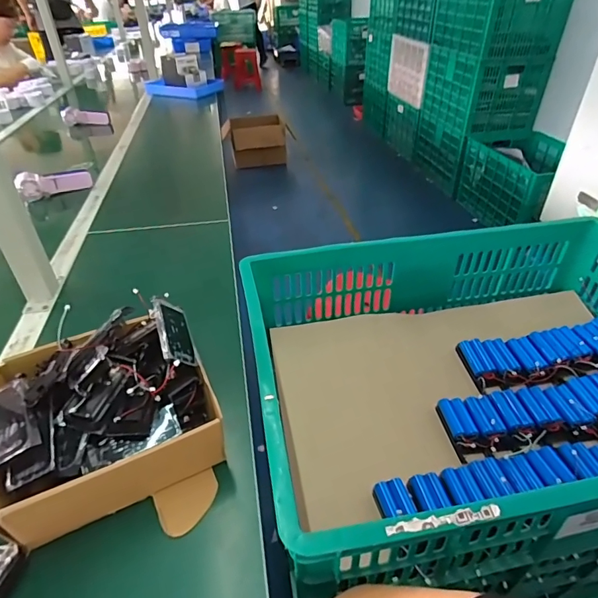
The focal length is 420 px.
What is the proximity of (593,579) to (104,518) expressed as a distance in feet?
2.249

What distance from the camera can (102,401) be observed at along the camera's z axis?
0.429 m

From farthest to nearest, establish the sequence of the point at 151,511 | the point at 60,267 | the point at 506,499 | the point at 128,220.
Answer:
the point at 128,220 → the point at 60,267 → the point at 151,511 → the point at 506,499

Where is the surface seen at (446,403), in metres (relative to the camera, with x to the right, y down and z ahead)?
(0.221, 0.155, 0.625)

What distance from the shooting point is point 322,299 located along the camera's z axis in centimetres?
75.6

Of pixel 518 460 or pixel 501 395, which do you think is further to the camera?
pixel 501 395

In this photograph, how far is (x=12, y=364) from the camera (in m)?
0.484

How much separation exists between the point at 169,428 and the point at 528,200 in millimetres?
2132

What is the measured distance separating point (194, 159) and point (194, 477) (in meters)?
2.264

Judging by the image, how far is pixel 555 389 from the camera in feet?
2.061

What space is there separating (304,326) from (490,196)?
1986 millimetres

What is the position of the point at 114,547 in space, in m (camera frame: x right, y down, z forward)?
(-0.173, 0.233, 0.392)

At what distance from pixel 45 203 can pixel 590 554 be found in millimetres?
1273

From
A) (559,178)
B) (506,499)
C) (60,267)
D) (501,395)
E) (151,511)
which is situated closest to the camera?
(506,499)

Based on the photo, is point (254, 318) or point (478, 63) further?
point (478, 63)

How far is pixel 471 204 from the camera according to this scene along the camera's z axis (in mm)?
2526

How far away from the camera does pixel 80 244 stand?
86.2 centimetres

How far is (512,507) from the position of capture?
1.197 feet

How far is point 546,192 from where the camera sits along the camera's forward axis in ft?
6.486

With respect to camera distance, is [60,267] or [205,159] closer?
[60,267]

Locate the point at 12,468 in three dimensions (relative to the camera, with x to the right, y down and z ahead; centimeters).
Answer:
(-25.7, 15.2, 37.7)

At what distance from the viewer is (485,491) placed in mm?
505

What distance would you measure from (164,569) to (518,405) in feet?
1.671
